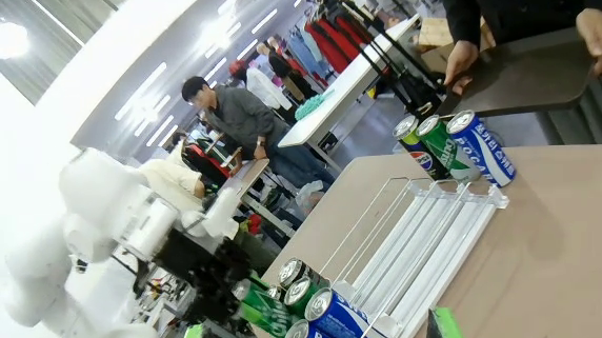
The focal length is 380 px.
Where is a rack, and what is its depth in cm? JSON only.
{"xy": [407, 257], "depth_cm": 65.0}
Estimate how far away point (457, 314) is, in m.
0.494
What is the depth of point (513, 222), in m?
0.517
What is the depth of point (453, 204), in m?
0.648
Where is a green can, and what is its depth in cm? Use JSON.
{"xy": [434, 135], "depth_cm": 61.6}
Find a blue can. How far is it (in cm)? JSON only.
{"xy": [466, 130], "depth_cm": 53.5}
